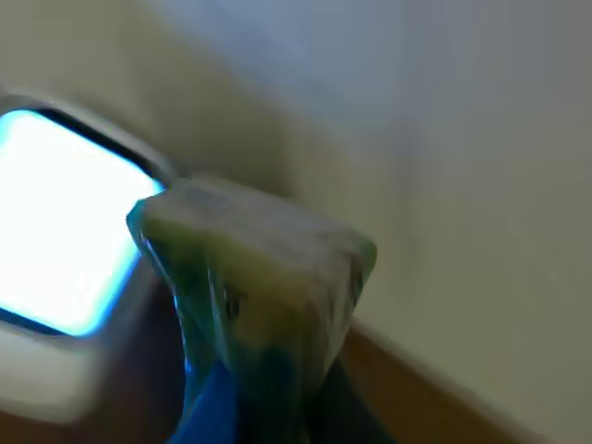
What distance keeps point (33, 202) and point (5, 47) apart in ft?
0.425

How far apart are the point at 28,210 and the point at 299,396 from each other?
0.436 feet

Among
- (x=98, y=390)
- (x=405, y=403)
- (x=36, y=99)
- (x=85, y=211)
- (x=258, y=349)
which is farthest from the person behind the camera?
(x=405, y=403)

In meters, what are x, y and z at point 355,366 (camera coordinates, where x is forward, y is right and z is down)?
(0.315, 0.046, 0.113)

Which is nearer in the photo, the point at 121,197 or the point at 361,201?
the point at 121,197

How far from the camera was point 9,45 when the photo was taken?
211 millimetres

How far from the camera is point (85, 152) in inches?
6.47

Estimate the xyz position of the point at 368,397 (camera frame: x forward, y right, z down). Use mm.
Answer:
(311, 55, 135)

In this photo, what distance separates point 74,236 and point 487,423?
14.74 inches

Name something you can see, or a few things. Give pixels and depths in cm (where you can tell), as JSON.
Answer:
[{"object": "packet", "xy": [259, 290]}, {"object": "scanner", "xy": [16, 228], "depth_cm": 14.1}]

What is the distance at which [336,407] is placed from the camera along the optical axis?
61 mm

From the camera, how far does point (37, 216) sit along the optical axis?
0.479 ft

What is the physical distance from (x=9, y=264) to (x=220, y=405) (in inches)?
4.78

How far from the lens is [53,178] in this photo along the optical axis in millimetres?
153

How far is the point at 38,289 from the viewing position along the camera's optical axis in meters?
0.142

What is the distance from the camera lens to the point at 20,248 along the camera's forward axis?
140 mm

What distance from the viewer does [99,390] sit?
20.5 cm

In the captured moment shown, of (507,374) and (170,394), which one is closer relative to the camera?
(170,394)
